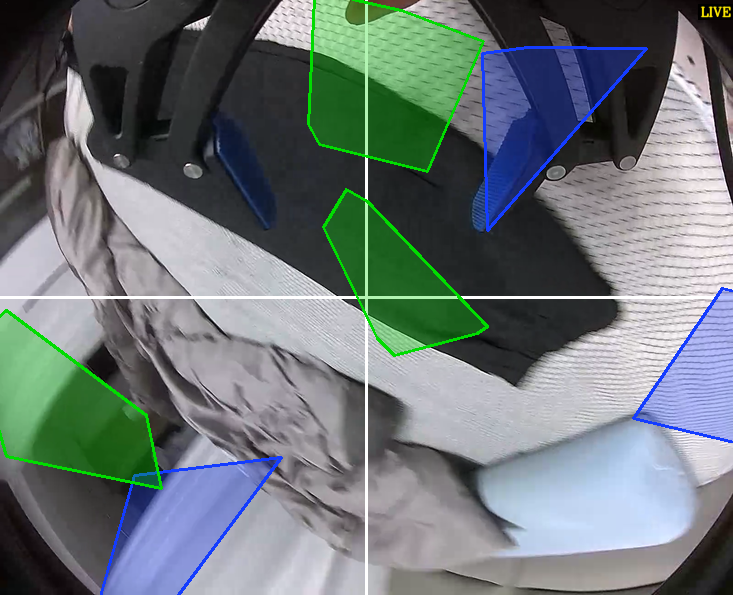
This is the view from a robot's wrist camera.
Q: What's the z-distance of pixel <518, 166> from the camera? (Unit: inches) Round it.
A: about 3 in
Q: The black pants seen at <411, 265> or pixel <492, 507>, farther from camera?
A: pixel <492, 507>
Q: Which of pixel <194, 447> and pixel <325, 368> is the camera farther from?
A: pixel <194, 447>
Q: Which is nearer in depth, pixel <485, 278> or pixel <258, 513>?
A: pixel <485, 278>
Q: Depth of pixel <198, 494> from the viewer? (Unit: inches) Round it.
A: about 49 in
